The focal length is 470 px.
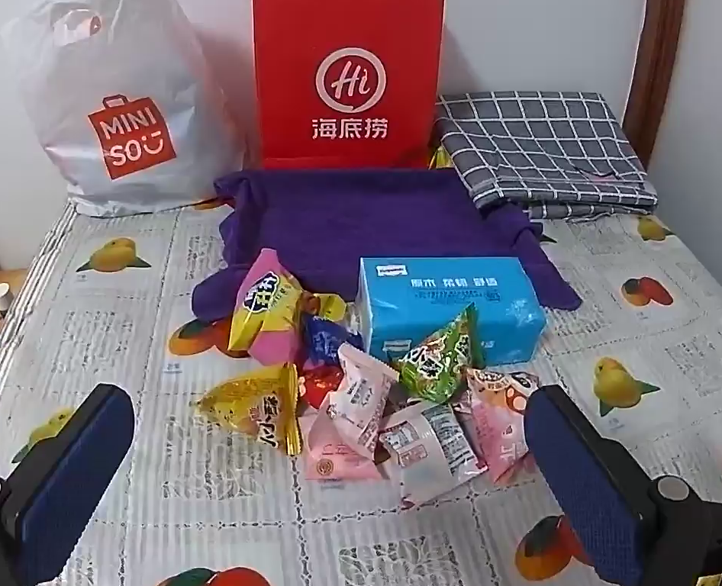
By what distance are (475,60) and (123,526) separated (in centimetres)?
72.2

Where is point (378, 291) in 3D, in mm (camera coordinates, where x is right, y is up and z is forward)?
(14, 1, 385)

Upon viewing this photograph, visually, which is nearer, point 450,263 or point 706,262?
point 450,263

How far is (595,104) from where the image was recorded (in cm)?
68.8

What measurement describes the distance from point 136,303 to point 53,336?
0.094m

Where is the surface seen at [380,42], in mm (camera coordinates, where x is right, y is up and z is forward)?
(26, 291, 492)

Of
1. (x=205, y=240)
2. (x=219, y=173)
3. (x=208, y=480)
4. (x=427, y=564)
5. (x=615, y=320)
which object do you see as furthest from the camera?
(x=219, y=173)

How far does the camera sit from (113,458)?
0.298 ft

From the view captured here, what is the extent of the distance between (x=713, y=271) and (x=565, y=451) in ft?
2.655

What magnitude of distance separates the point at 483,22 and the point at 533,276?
40.9 centimetres

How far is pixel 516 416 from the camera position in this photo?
1.003ft

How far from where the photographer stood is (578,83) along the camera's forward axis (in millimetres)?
689

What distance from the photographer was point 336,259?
49.8cm

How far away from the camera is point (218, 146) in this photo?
53.5 cm

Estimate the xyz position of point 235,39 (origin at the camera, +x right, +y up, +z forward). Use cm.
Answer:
(-16.9, 34.5, 55.8)

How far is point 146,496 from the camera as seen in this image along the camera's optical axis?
0.939ft

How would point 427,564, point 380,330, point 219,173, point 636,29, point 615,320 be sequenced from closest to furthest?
point 427,564
point 380,330
point 615,320
point 219,173
point 636,29

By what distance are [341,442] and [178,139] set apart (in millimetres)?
384

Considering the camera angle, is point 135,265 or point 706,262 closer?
point 135,265

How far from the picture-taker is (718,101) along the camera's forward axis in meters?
0.564

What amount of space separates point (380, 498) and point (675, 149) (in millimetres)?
795

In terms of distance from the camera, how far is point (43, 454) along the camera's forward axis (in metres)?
0.071

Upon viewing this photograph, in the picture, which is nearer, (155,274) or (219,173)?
(155,274)
